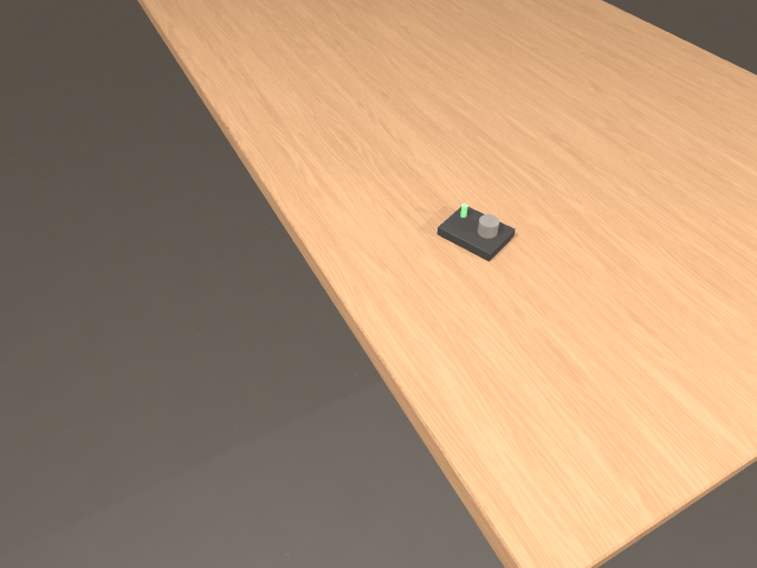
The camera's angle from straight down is 43°.
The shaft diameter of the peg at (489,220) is 2 cm.
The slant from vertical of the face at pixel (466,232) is 89°.
